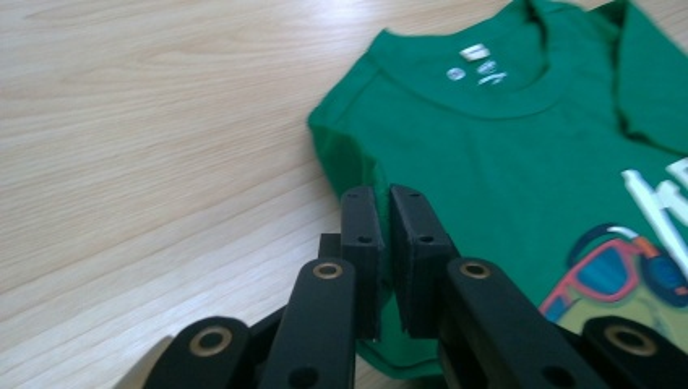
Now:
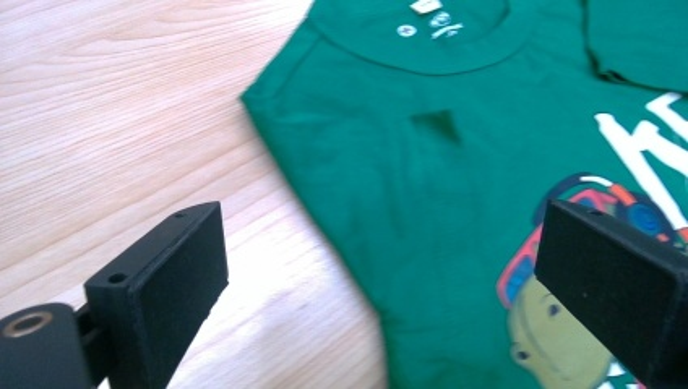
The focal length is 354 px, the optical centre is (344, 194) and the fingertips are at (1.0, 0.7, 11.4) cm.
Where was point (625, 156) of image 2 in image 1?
[649, 211]
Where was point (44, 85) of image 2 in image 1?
[121, 88]
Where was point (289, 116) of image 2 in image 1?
[349, 141]
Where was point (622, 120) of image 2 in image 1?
[647, 178]
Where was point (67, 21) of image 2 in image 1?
[144, 30]
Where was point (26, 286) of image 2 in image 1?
[98, 279]
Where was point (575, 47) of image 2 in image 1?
[606, 106]
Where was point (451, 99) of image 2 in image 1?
[495, 143]
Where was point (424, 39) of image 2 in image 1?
[471, 84]
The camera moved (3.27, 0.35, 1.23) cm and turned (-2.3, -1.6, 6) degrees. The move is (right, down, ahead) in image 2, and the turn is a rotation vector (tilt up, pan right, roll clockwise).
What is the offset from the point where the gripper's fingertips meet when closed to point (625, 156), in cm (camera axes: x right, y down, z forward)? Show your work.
Match in image 1: (649, 211)
Lens distortion: small
Without the rotation = (649, 211) rotated by (2.3, 1.6, -6) degrees = (666, 164)
Disparity in x = 666 - 625 = 41 px
Pixels from centre = 666 - 344 = 322 px
Depth = (focal length × move right - pixels from centre × move ahead) / disparity = (354 × 3.27 - 322 × 1.23) / 41 = (1157.58 - 396.06) / 41 = 761.52 / 41 = 18.6 cm
Right of the camera ≈ 15.0 cm
Down from the camera ≈ -2.0 cm
From the fingertips = (right, down, depth) - fingertips = (15.0, -2.0, 18.6) - (1.0, 0.7, 11.4) = (14.0, -2.7, 7.2) cm
Between the fingers? no
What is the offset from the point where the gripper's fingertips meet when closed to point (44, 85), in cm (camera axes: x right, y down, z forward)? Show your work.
Match in image 1: (121, 88)
Lens distortion: small
Without the rotation = (121, 88) rotated by (2.3, 1.6, -6) degrees = (122, 98)
Disparity in x = 122 - 44 = 78 px
Pixels from centre = 122 - 344 = -222 px
Depth = (focal length × move right - pixels from centre × move ahead) / disparity = (354 × 3.27 - (-222) × 1.23) / 78 = (1157.58 - (-273.06)) / 78 = 1430.64 / 78 = 18.3 cm
Right of the camera ≈ -15.7 cm
Down from the camera ≈ -5.7 cm
From the fingertips = (right, down, depth) - fingertips = (-15.7, -5.7, 18.3) - (1.0, 0.7, 11.4) = (-16.7, -6.4, 6.9) cm
Between the fingers? no
